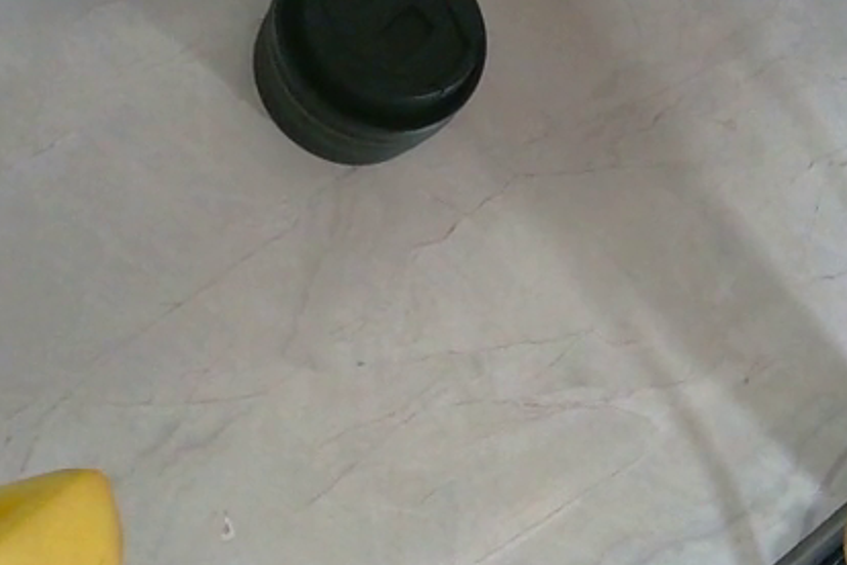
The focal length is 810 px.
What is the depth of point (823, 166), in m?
0.489
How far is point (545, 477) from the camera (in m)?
0.382
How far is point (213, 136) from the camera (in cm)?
34.3
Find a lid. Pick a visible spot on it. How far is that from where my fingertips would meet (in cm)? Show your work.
Where the fingertips would meet: at (482, 513), depth: about 9.3 cm
Lid: at (385, 33), depth: about 31.0 cm
Forward = object depth - fingertip depth = 31.0 - 9.3 = 21.7 cm
Right of the fingertips: about -3.5 cm
Down from the fingertips: about -10.3 cm
Distance = sqrt(forward^2 + right^2 + down^2) = sqrt(21.7^2 + (-3.5)^2 + (-10.3)^2) = 24.3 cm
